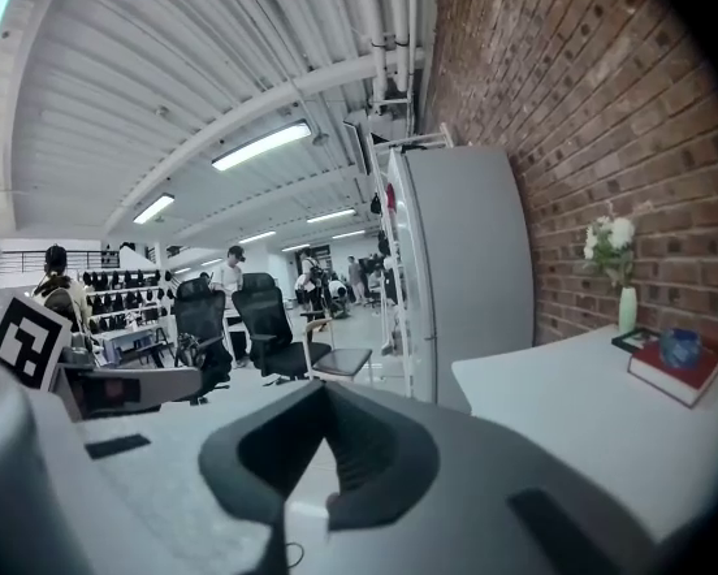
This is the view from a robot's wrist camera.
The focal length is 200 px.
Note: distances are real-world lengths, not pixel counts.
The distance of point <341, 142> from point <308, 243> is about 2.04 m.
The distance between the lens and point <176, 223> is 2.66 m.
The distance between the lens and point <308, 243> is 3.87 m.
Seen from the camera, point <184, 207> lies at a depth of 2.47 m.
Of point <186, 234> and point <341, 142>, nearest the camera position is point <341, 142>.
In this image, the depth of point <399, 116> is roughly 1.70 m.
Going straight from point <186, 234> to point <184, 207> covers 0.74 m.
The real-world distance between point <176, 223> and point <211, 203> is approximately 0.86 m.
